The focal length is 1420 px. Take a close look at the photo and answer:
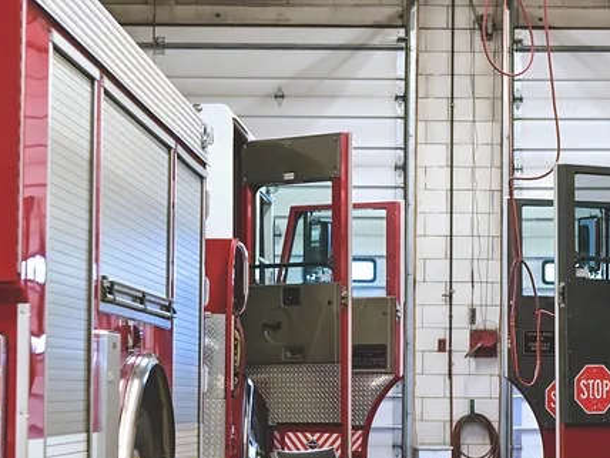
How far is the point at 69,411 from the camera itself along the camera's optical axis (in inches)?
201

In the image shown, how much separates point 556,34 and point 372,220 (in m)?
2.65

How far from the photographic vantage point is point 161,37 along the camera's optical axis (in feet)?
46.0

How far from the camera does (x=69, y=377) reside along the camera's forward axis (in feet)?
16.7

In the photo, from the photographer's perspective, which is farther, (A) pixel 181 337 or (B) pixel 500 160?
(B) pixel 500 160

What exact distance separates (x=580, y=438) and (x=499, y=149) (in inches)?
197

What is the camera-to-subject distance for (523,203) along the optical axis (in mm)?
11029

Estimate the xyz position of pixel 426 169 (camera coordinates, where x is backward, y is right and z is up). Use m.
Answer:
(-13.56, 1.16, 0.57)

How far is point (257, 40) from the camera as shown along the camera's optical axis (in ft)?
45.7

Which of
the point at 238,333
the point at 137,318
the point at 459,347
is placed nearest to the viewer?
the point at 137,318

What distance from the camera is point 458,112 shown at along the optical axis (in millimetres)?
13603

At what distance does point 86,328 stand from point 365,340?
5.20 m

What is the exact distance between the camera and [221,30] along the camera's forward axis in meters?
14.0

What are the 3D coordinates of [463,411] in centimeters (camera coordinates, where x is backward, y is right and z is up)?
(-1317, 148, -171)

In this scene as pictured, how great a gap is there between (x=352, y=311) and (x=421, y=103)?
400 centimetres

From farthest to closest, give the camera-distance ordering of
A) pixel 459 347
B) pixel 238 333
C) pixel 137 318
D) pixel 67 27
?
pixel 459 347 → pixel 238 333 → pixel 137 318 → pixel 67 27

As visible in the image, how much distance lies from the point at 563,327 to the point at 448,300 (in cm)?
453

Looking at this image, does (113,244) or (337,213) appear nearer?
(113,244)

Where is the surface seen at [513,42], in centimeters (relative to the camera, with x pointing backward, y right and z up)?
(-1369, 202, 181)

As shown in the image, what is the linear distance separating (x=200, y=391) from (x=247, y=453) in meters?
1.65

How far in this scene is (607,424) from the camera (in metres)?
8.91

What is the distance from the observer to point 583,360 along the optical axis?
8.84 meters

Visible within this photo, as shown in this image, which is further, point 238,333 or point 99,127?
point 238,333
